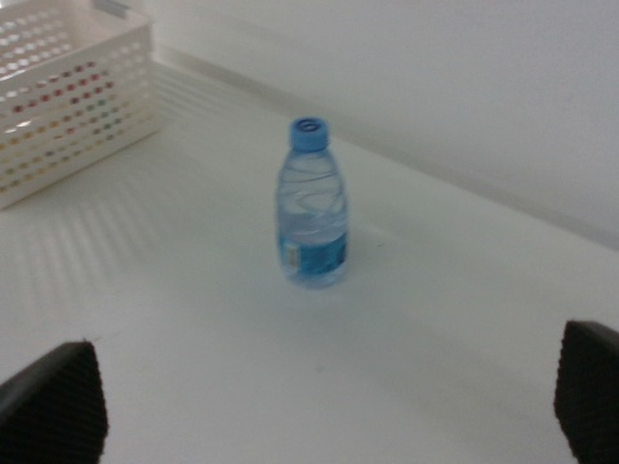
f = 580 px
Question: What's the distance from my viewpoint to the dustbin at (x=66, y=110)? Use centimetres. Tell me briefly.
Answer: It's about 65 centimeters away.

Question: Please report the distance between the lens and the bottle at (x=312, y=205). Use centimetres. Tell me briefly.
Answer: The bottle at (x=312, y=205) sits about 51 centimeters away.

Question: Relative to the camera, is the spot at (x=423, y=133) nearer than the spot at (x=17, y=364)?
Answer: no

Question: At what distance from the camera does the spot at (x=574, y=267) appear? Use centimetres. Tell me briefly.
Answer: That's 59 centimeters.

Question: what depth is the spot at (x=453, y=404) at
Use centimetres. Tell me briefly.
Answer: The depth is 47 centimeters.

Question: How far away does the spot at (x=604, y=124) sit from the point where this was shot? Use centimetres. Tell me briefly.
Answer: Around 60 centimeters.

